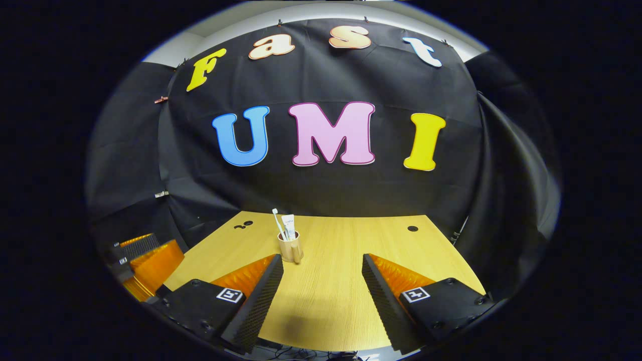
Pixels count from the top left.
Where along the depth axis is point (225, 172), counting from the camera? Roughly is fine.
=> 691 millimeters or so.
Range to point (300, 130)? Roughly is fine.
=> It's 589 millimeters away.
Need depth of point (193, 208) from the camera. Roughly is fine.
=> The depth is 664 millimeters.
As seen in the photo, which lies farther from the camera: point (383, 84) or point (217, 237)?
=> I'd go with point (217, 237).
